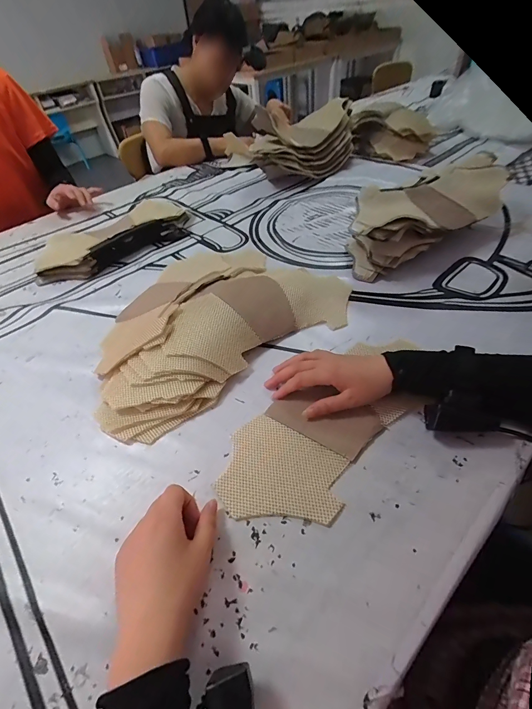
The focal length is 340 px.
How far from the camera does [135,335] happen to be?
1.597ft

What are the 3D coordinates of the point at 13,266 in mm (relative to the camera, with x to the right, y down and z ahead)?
(-561, -195, 748)

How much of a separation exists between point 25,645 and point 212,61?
1.483 m

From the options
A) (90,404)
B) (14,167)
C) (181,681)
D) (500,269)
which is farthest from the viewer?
(14,167)

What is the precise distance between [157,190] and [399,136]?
71.3 centimetres

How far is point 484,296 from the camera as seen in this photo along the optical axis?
0.553 metres

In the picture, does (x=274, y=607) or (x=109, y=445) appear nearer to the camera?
(x=274, y=607)

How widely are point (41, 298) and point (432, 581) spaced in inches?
28.91

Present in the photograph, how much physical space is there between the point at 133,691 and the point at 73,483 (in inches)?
8.93

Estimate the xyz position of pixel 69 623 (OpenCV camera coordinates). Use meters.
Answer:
(-0.175, 0.239, 0.299)

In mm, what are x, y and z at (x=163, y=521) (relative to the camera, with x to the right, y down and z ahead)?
(-91, 149, 299)

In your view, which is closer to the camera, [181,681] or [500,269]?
[181,681]

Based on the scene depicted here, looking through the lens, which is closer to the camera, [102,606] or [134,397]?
[102,606]

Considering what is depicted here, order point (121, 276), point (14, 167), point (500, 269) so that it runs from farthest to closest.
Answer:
point (14, 167) > point (121, 276) > point (500, 269)

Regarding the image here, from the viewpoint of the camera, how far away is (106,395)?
0.445m

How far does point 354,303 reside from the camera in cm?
56.9

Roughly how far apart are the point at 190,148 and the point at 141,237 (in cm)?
52.6

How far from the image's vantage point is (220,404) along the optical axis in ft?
1.458

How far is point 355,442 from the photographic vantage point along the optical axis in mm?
388

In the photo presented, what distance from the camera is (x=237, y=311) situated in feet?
1.647

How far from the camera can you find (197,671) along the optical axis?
26.9 centimetres

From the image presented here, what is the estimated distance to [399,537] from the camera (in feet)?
1.067

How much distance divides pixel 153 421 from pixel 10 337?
0.342 meters
